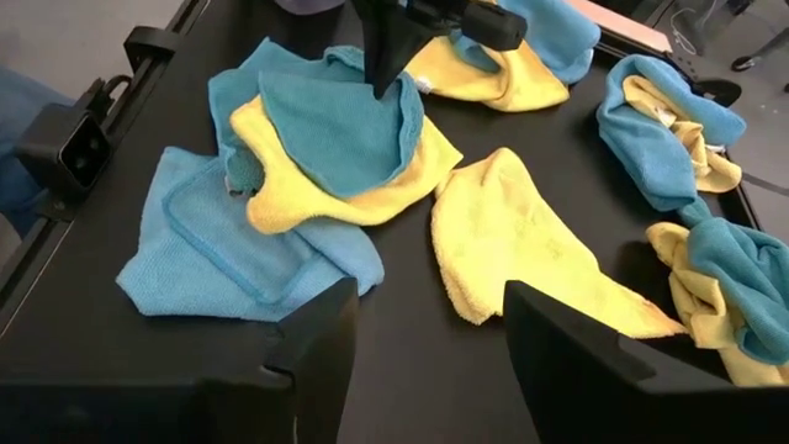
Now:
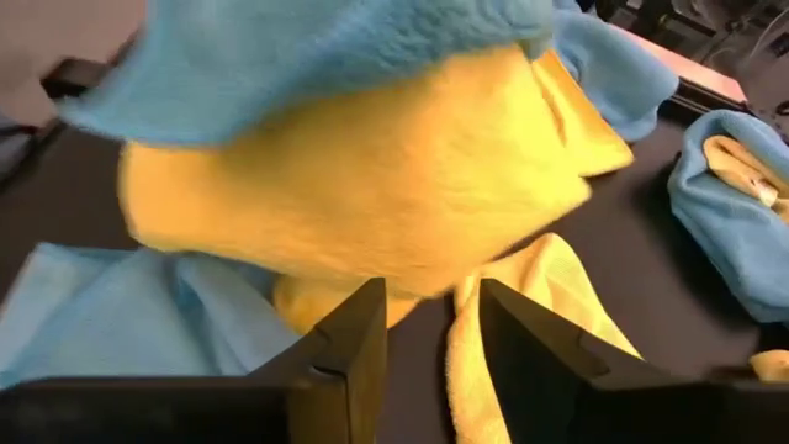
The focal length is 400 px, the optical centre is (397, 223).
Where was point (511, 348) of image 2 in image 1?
on the gripper
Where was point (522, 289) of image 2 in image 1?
[481, 184]
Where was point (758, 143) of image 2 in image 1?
[662, 80]
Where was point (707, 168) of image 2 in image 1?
[624, 100]
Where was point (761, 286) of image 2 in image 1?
[657, 182]
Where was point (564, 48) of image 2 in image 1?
[512, 9]
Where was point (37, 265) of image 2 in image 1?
[167, 159]
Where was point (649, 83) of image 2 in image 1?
[576, 34]
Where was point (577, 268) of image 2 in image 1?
[522, 170]
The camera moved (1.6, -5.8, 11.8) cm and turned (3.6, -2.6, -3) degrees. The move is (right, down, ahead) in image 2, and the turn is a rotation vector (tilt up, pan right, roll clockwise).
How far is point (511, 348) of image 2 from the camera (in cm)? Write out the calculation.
Same point in image 1: it moves with the camera, so can't triangulate
Estimated depth ≈ 8.2 cm
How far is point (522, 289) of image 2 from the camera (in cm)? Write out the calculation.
Same point in image 1: (481, 184)
Lens distortion: small
Without the rotation = (481, 184) rotated by (-3.6, 2.6, 3) degrees = (501, 214)
Parallax in y = 214 − 289 = -75 px
Pixels from centre = 214 − 223 = -9 px
Depth = (focal length × move down − pixels from centre × move ahead) / parallax = (400 × (-5.8) − (-9) × 11.8) / (-75) = (-2320 − (-106.2)) / (-75) = -2213.8 / (-75) = 29.5 cm
